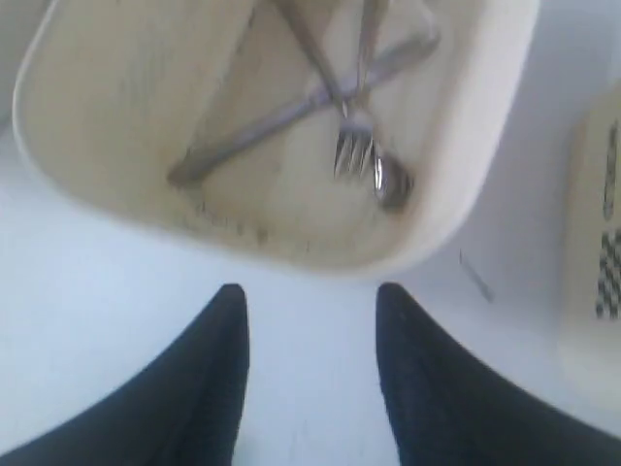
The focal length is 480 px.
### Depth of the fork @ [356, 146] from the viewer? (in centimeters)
About 34.2cm.

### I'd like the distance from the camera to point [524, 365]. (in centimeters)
That's 30.3cm.

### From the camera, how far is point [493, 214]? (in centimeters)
Approximately 33.0cm.

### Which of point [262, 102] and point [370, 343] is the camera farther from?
point [262, 102]

